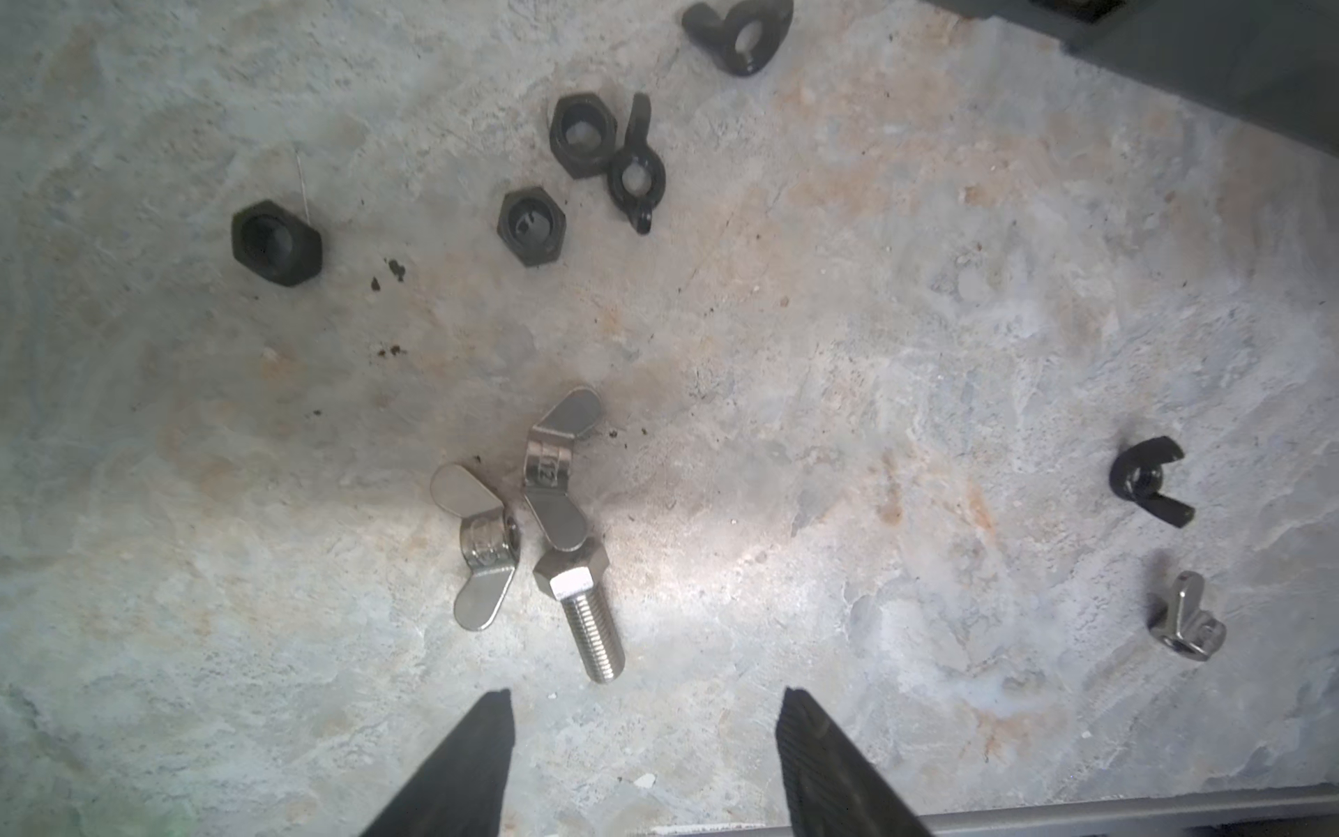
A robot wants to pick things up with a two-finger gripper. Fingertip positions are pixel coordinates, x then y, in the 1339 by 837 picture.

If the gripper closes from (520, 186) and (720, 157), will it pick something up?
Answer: No

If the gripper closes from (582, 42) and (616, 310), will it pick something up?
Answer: No

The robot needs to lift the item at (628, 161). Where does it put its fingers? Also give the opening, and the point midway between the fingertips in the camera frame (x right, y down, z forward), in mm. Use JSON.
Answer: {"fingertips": [[583, 57], [659, 277]], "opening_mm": 72, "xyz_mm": [-9, -89, 164]}

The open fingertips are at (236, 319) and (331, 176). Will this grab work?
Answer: Yes

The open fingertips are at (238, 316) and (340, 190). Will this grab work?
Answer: Yes

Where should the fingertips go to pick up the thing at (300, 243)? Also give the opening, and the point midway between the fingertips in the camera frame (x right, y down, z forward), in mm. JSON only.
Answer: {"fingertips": [[261, 315], [306, 180]], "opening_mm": 44, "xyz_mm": [-120, -60, 154]}

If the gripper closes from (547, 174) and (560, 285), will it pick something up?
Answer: Yes

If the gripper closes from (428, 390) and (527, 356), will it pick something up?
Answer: No

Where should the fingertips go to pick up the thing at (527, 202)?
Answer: [[475, 252], [592, 213]]

